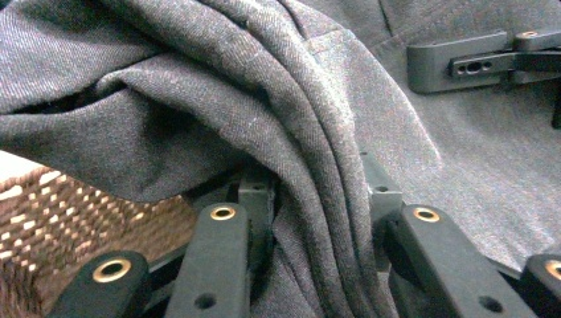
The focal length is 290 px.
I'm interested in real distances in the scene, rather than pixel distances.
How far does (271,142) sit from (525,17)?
0.13m

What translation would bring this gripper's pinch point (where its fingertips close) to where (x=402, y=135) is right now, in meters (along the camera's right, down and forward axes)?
(0.040, -0.017, 0.002)

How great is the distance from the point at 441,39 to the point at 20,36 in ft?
0.50

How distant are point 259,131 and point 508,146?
0.11 m

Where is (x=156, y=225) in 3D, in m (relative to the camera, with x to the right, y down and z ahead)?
(-0.125, 0.067, 0.290)

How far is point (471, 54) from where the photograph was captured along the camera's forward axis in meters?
0.12

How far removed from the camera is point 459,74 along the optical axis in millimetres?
123

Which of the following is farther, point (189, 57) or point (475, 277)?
point (189, 57)

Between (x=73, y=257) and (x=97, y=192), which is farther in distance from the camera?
(x=73, y=257)

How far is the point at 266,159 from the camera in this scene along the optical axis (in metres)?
0.07

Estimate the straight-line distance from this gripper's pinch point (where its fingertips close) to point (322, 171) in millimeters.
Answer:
41

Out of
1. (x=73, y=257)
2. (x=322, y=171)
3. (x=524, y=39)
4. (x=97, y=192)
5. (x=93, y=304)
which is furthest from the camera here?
(x=73, y=257)

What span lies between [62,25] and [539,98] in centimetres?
17.2

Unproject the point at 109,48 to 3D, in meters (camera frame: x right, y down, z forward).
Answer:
(-0.044, -0.028, 0.073)

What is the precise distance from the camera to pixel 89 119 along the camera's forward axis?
0.230ft

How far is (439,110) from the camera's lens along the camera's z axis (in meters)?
0.13

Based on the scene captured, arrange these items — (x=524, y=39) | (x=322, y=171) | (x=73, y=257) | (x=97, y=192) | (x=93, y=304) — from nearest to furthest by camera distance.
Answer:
(x=93, y=304) → (x=322, y=171) → (x=524, y=39) → (x=97, y=192) → (x=73, y=257)

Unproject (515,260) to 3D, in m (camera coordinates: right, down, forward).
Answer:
(0.081, 0.035, 0.098)

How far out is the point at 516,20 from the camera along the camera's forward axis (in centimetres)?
11.9

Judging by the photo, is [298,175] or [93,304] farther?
[298,175]

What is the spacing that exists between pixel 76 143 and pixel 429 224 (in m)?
0.09

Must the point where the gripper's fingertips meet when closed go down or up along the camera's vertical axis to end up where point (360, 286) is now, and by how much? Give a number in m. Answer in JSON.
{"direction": "down", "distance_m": 0.026}

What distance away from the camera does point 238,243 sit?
2.44 inches

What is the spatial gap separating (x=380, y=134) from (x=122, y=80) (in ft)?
0.29

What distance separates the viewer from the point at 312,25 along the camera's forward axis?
12.0cm

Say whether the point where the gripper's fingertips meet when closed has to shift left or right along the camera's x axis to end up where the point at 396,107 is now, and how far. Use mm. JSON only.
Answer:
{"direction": "right", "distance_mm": 38}

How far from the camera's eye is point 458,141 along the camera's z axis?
126mm
